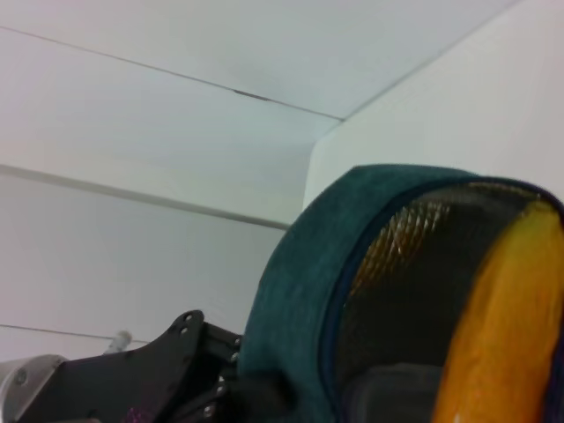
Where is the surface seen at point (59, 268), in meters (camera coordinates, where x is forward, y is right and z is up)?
(1.159, -0.492, -0.119)

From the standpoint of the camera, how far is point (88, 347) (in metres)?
1.18

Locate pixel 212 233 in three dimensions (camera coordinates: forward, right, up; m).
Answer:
(1.205, -0.170, -0.047)

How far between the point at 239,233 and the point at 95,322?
36.7cm

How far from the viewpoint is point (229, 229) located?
1211 mm

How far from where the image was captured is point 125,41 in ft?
1.72

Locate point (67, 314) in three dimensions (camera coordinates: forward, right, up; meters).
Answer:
(1.167, -0.478, -0.219)

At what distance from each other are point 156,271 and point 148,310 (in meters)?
0.09

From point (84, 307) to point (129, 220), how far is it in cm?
21.4

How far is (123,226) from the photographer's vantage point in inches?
46.10

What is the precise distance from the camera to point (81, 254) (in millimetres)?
1164

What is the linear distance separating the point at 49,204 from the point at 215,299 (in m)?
0.41

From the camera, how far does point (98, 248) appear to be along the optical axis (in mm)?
1168

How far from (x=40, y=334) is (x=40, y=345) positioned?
0.03 metres

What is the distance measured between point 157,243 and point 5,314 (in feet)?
1.14

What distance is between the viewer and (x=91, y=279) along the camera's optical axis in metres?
1.17

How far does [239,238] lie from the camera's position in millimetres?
1218

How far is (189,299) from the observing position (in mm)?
1221
